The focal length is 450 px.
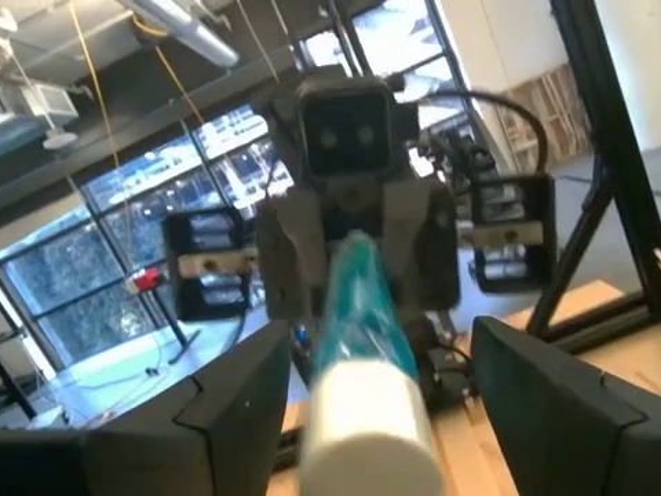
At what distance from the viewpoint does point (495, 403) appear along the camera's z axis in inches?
3.64

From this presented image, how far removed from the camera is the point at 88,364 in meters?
4.78

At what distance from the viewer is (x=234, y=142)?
4306 mm

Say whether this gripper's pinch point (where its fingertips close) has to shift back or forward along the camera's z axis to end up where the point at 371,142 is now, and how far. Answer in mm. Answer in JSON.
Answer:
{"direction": "forward", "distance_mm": 111}

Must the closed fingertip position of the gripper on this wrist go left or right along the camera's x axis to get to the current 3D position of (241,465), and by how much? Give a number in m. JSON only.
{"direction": "left", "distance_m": 0.028}

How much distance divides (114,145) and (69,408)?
2.47 meters

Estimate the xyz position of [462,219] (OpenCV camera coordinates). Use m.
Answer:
(0.065, -0.014, 0.217)

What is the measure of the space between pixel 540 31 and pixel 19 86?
15.121ft

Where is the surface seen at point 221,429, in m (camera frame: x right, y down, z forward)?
(-0.015, 0.025, 0.061)

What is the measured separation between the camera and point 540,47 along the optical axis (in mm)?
4019

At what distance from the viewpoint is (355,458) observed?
6.4cm

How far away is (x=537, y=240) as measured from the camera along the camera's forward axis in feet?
0.68

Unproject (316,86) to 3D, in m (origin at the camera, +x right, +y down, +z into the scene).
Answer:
(-0.007, -0.078, 0.216)

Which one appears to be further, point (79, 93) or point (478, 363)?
point (79, 93)

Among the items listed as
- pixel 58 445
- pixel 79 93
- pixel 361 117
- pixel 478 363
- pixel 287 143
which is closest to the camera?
pixel 58 445

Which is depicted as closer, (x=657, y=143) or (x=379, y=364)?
(x=379, y=364)

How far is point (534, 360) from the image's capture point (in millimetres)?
79

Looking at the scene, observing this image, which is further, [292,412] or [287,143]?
[292,412]

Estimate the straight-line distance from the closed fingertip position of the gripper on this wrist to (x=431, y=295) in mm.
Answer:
89

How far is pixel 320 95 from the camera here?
213 mm

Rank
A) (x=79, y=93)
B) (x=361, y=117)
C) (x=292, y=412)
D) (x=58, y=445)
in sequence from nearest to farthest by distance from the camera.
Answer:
(x=58, y=445)
(x=361, y=117)
(x=292, y=412)
(x=79, y=93)

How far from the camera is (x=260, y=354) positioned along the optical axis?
84 millimetres

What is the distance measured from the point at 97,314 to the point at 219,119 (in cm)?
240.1

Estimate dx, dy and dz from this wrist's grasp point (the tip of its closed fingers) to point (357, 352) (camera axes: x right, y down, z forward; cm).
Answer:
(-0.9, -0.1, -2.8)

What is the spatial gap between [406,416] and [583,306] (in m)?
0.76

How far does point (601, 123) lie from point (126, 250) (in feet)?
15.42

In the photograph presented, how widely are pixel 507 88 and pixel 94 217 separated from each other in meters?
4.21
